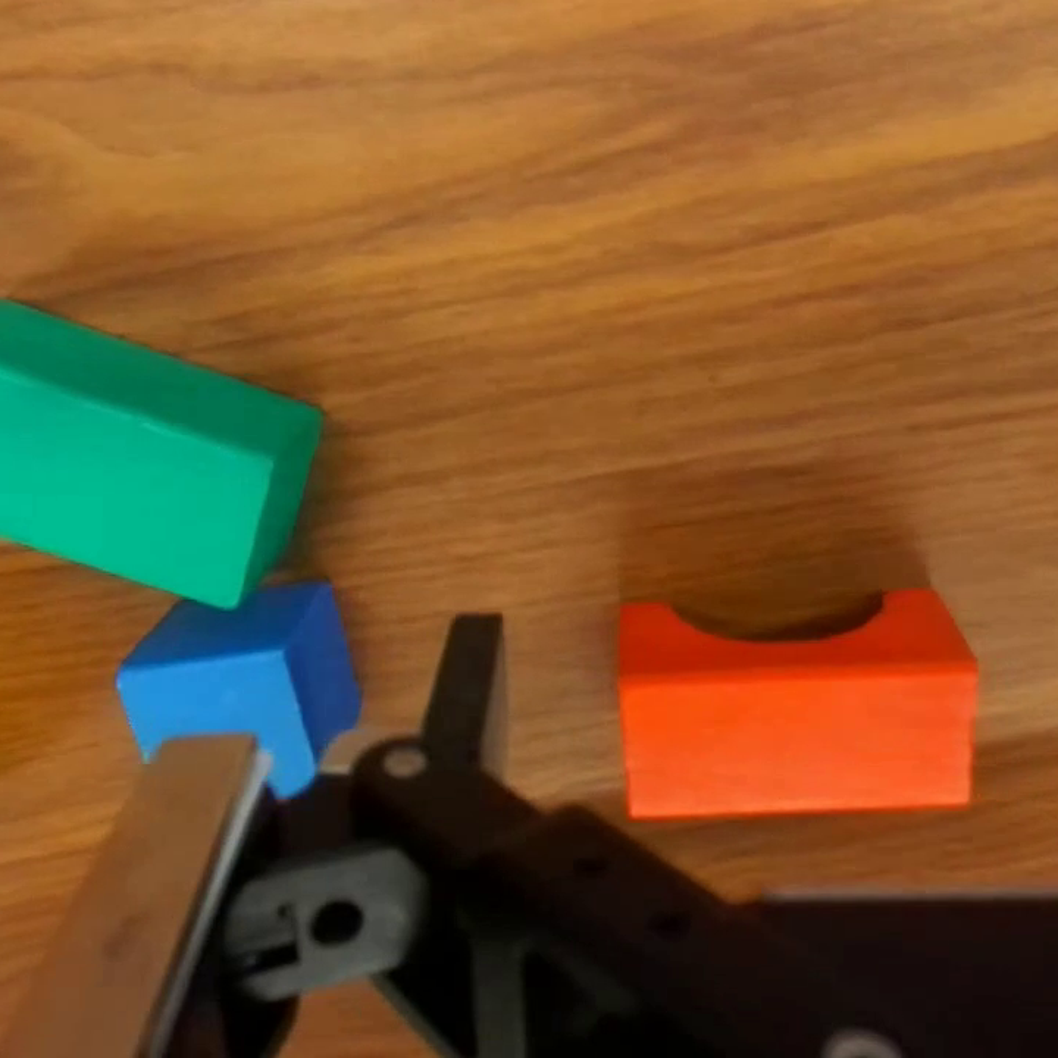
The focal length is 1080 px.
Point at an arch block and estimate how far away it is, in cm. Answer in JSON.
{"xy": [797, 736], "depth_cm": 18.5}
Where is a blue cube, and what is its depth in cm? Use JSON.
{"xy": [247, 669], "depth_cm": 18.3}
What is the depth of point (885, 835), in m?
0.228
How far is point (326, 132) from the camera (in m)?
0.179
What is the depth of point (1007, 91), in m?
0.173
